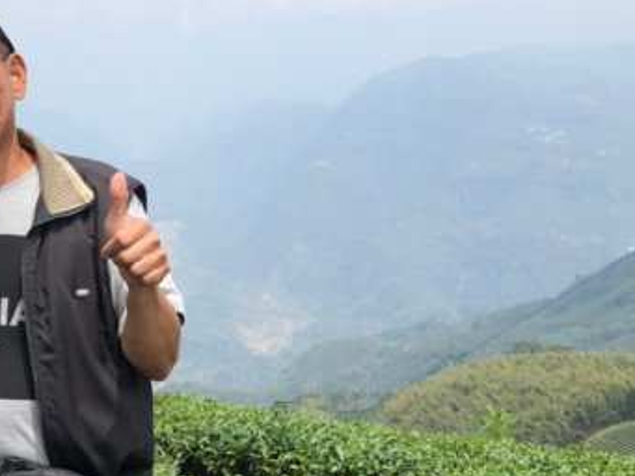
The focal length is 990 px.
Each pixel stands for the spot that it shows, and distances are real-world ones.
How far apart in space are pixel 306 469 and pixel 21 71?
4771 mm

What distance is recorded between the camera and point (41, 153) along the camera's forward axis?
2.09 m

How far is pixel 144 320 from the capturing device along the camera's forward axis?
76.6 inches

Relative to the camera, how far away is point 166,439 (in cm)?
657

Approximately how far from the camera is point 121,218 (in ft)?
6.23

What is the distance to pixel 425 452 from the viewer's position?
7.19m

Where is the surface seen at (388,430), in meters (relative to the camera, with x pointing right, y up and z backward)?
(0.57, -1.61, -8.36)

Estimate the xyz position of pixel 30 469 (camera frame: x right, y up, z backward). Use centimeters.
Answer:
(-57, -47, -192)

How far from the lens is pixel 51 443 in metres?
1.93

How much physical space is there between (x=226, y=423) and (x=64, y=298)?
512 cm

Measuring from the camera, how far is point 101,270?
2008 millimetres

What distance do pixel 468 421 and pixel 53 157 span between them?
7748cm

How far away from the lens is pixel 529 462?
24.4 ft

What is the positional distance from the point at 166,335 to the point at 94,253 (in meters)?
0.24

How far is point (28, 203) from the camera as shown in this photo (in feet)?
6.76

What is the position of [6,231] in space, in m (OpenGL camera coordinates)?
(-0.66, 0.01, -2.02)
